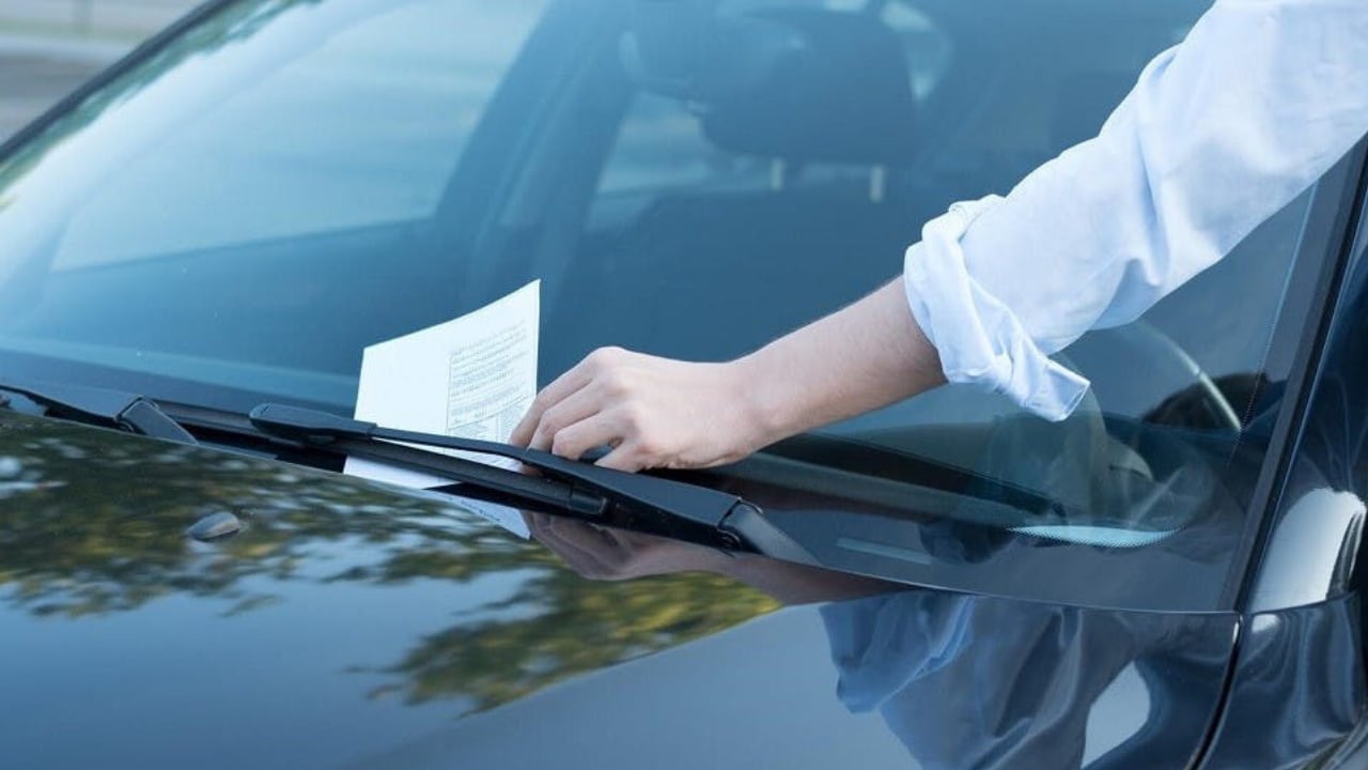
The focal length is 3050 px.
- physical length of the shirt cuff: 0.4 ft
- Distance (the white paper seen at (454, 388), the shirt cuff seen at (980, 322)): 1.2 ft
- camera range to the white paper: 6.1 ft
